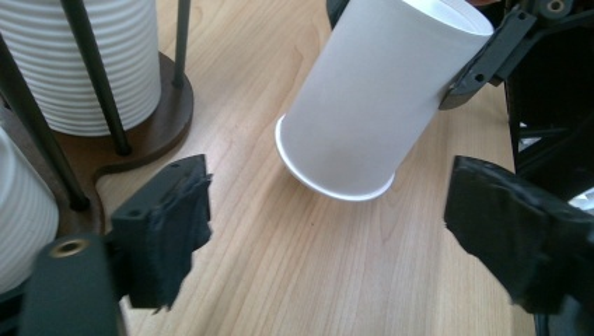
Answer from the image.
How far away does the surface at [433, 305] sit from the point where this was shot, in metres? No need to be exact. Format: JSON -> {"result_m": 0.20}
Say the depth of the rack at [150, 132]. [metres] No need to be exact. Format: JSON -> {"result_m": 0.19}
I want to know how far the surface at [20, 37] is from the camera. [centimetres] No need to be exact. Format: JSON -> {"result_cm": 12}
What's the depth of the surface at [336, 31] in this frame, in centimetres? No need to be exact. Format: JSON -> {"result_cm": 14}
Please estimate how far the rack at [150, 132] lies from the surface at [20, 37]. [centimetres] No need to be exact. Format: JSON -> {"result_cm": 8}
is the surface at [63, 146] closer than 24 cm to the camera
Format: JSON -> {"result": true}
